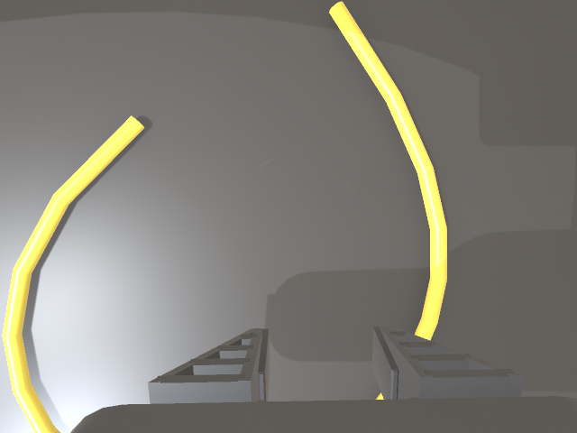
[request] what depth is the spot at (404,306) at
[reply] 16.7 centimeters.
[request] From this vantage point, how far off is the spot at (255,186)?
[reply] 16.4 centimeters.
[request] Tell me the distance from the viewpoint to the spot at (404,4).
[reply] 16.5 centimeters.
[request] Give me the range from the camera to the spot at (323,110).
[reply] 16.4 centimeters.
